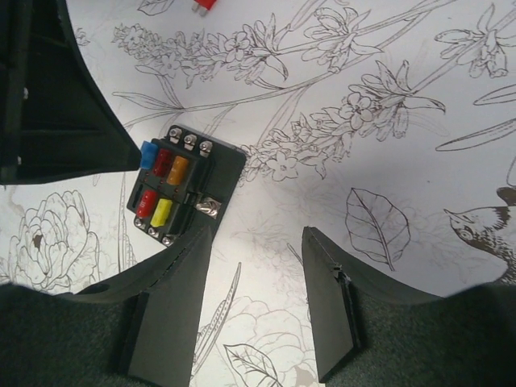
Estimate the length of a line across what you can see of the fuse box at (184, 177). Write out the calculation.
Actual size: about 8.5 cm
Edge pixels: (158, 241), (202, 134)
Size in pixels = sqrt((202 - 158)^2 + (241 - 134)^2) = 116 px
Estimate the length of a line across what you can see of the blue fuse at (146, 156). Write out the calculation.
Actual size: about 1.9 cm
Edge pixels: (143, 169), (151, 143)
Size in pixels = sqrt((151 - 143)^2 + (169 - 143)^2) = 27 px
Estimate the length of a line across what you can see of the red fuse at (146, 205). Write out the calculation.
Actual size: about 2.0 cm
Edge pixels: (142, 217), (152, 190)
Size in pixels = sqrt((152 - 142)^2 + (217 - 190)^2) = 29 px
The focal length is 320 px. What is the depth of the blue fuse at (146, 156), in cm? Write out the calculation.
Depth = focal length * actual size / size in pixels = 320 * 1.9 / 27 = 22.5 cm
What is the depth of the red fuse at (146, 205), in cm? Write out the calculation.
Depth = focal length * actual size / size in pixels = 320 * 2.0 / 29 = 22.1 cm
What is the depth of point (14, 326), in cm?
3.5
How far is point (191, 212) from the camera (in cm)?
22.3
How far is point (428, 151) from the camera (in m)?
0.172
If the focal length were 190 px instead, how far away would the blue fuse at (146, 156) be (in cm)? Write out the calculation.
Depth = focal length * actual size / size in pixels = 190 * 1.9 / 27 = 13.4 cm
